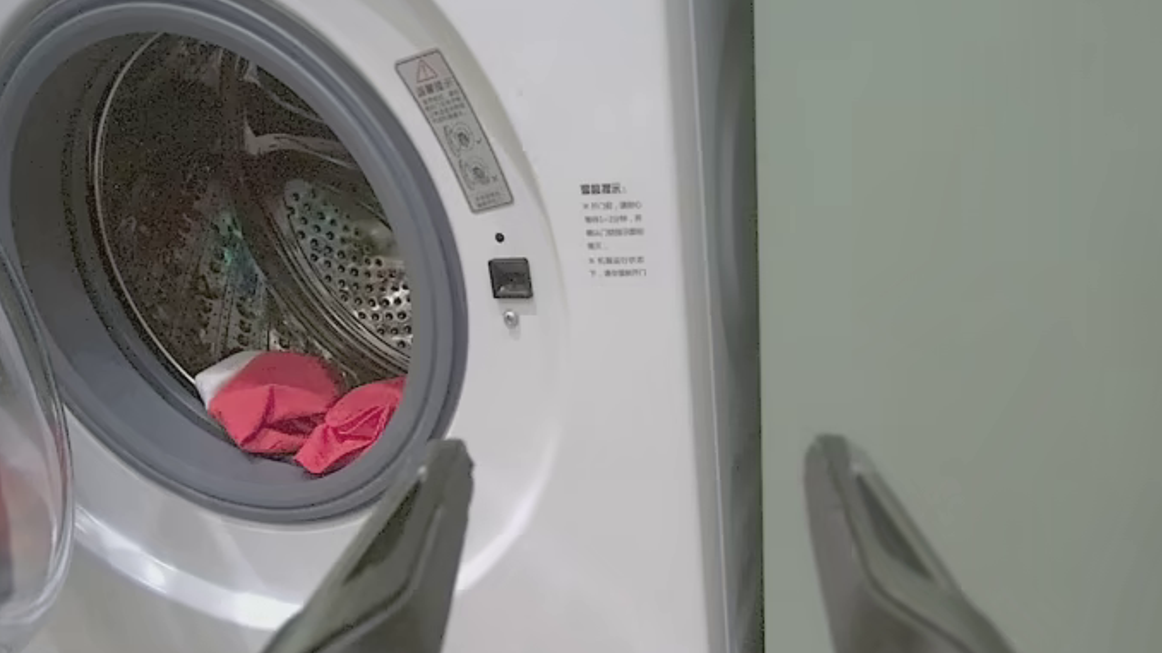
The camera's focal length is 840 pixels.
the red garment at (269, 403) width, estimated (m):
0.09
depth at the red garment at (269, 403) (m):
0.65
